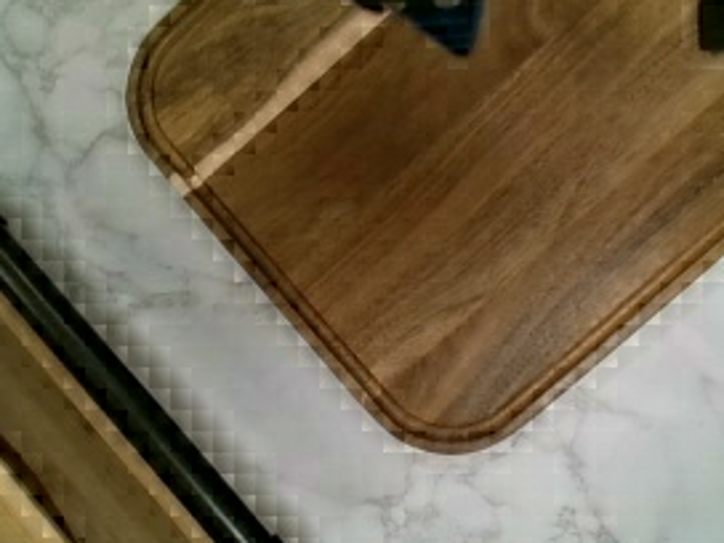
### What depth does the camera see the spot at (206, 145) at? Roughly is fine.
0.48 m

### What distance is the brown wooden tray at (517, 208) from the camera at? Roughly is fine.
0.44 m

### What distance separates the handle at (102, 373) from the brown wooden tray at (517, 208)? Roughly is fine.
0.23 m

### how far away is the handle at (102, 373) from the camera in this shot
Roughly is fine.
0.40 m

